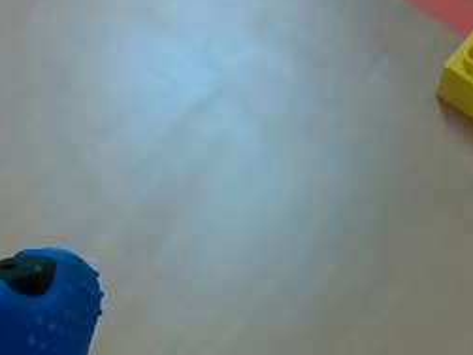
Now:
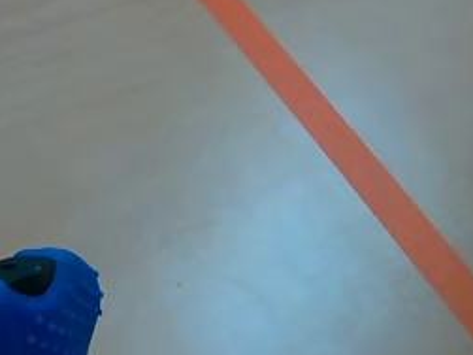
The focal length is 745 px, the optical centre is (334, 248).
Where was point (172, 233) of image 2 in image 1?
out of view
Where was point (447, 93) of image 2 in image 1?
out of view
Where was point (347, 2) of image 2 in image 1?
out of view
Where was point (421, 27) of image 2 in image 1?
out of view
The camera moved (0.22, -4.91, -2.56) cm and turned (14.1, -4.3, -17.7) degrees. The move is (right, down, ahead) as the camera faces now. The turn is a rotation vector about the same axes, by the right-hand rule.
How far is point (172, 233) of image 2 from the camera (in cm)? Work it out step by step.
Same point in image 1: out of view, so can't triangulate
Estimated depth ≈ 31.9 cm
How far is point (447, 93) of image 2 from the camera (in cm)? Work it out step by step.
Same point in image 1: out of view, so can't triangulate
Estimated depth ≈ 37.8 cm
